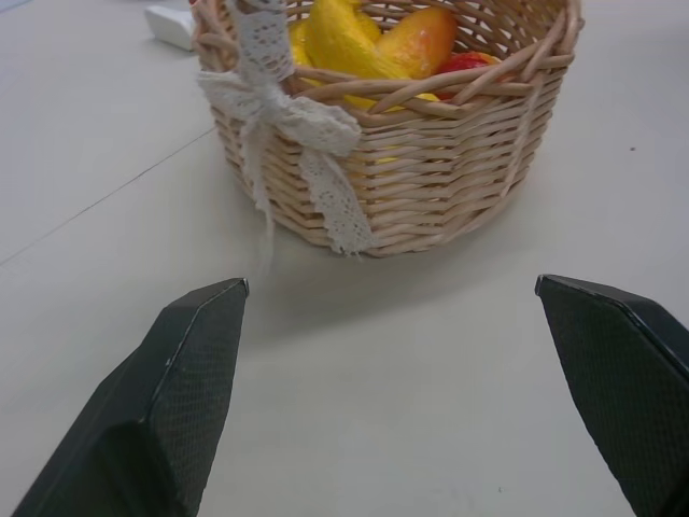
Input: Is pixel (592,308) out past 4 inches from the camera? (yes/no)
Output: no
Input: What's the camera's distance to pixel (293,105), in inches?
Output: Pixel (293,105) appears at a camera distance of 6.7 inches.
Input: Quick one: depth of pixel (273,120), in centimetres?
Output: Pixel (273,120) appears at a camera distance of 17.6 centimetres.
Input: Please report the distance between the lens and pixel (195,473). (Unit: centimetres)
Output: Pixel (195,473) lies at roughly 6.7 centimetres from the camera.
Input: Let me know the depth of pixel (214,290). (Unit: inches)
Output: Looking through the camera, pixel (214,290) is about 3.5 inches away.
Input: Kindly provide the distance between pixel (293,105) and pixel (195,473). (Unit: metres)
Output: The real-world distance between pixel (293,105) and pixel (195,473) is approximately 0.141 metres.
